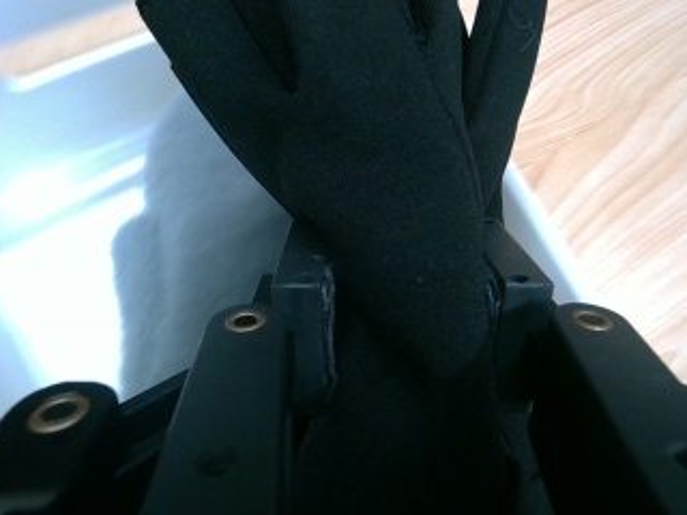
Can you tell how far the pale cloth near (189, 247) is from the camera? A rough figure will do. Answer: 226 mm
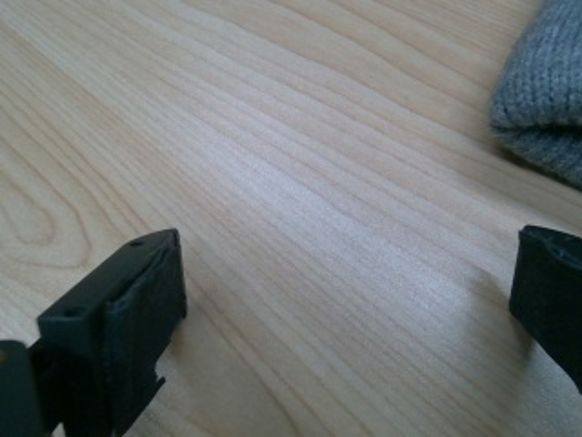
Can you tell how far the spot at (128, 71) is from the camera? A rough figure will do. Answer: 143 mm
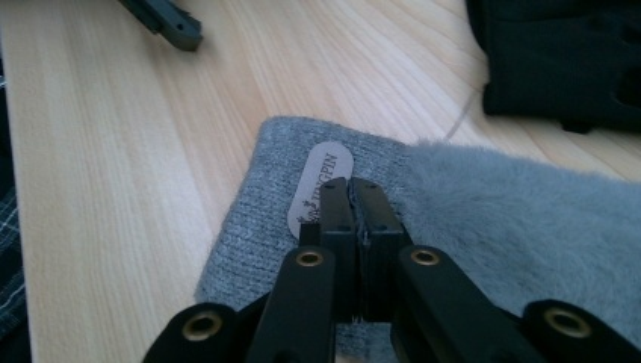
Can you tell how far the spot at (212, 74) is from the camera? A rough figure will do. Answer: 178 mm
